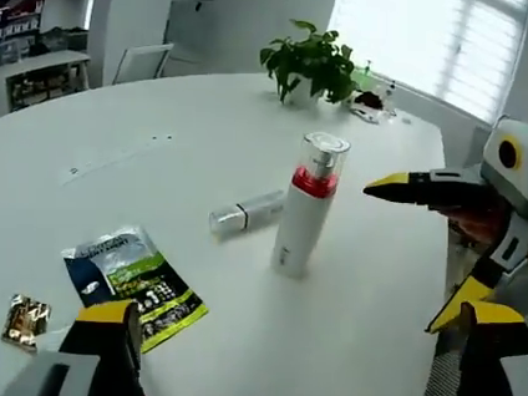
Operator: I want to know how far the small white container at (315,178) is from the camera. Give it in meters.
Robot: It's 0.239 m away.
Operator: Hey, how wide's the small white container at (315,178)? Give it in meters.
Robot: About 0.042 m, judging by the image.
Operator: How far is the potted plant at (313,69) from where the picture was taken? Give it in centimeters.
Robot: The depth is 85.4 cm.
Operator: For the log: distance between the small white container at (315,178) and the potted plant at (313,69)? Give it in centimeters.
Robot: 73.6 cm or so.
